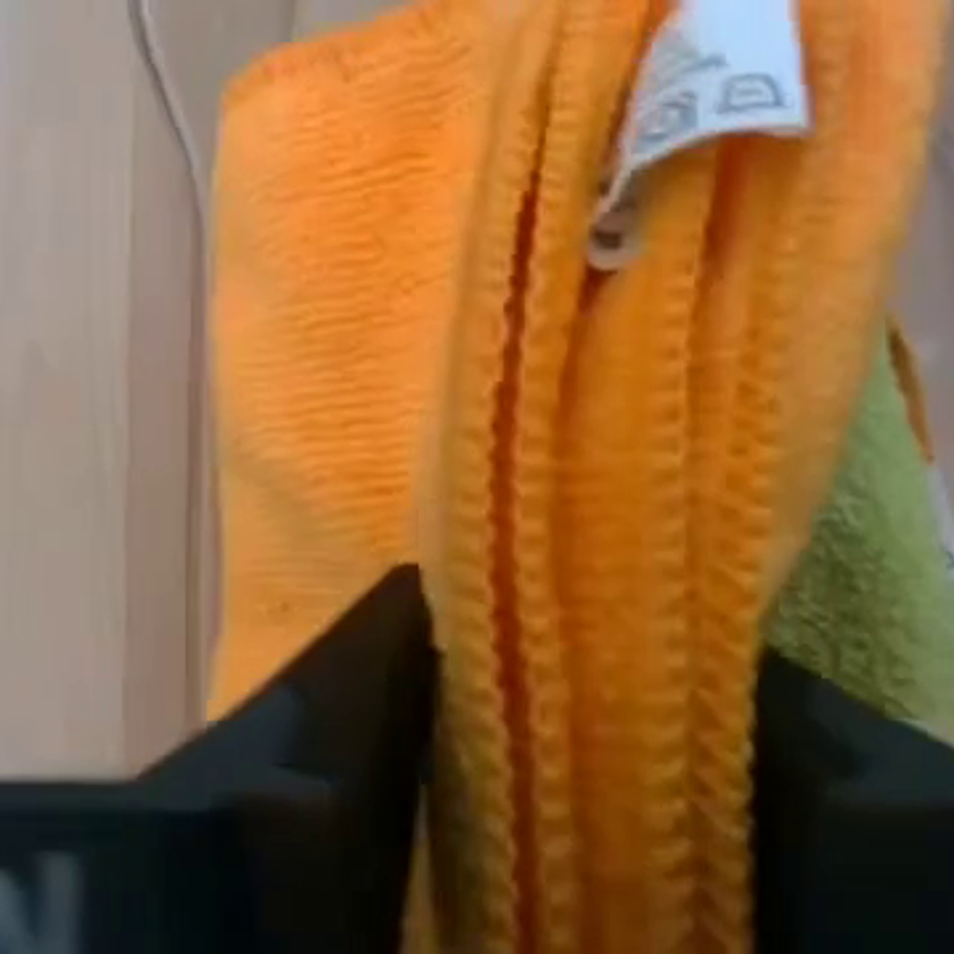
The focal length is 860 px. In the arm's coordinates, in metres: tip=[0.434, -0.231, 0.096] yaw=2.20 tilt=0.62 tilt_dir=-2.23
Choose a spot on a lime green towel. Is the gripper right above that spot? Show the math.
Lime green towel: pixel (873, 573)
Spot straight below the gripper: (506, 625)
Error right in the image ≈ 0.044 m
Error up in the image ≈ 0.005 m
Image right, in the arm's axes = (cos(yaw), sin(yaw)) = (cos(2.20), sin(2.20)) = (-0.589, 0.808)
Image up, in the arm's axes = (-sin(yaw), cos(yaw)) = (-0.808, -0.589)
Move = error right · image right + error up · image up = 0.044 · (-0.589, 0.808) + 0.005 · (-0.808, -0.589) = (-0.030, 0.033) m
New position = tip + move = (0.434, -0.231) + (-0.030, 0.033) = (0.404, -0.198) m
Distance to move = √((-0.030)² + 0.033²) = 0.045 m
Lined up (within 0.02 m)? 0.045 ≥ 0.02, so no
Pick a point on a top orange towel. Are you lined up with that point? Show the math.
Top orange towel: pixel (592, 398)
Spot straight below the gripper: (506, 625)
Error right in the image ≈ 0.011 m
Error up in the image ≈ 0.019 m
Image right, in the arm's axes = (cos(yaw), sin(yaw)) = (cos(2.20), sin(2.20)) = (-0.589, 0.808)
Image up, in the arm's axes = (-sin(yaw), cos(yaw)) = (-0.808, -0.589)
Move = error right · image right + error up · image up = 0.011 · (-0.589, 0.808) + 0.019 · (-0.808, -0.589) = (-0.022, -0.002) m
New position = tip + move = (0.434, -0.231) + (-0.022, -0.002) = (0.412, -0.233) m
Distance to move = √((-0.022)² + (-0.002)²) = 0.022 m
Lined up (within 0.02 m)? 0.022 ≥ 0.02, so no
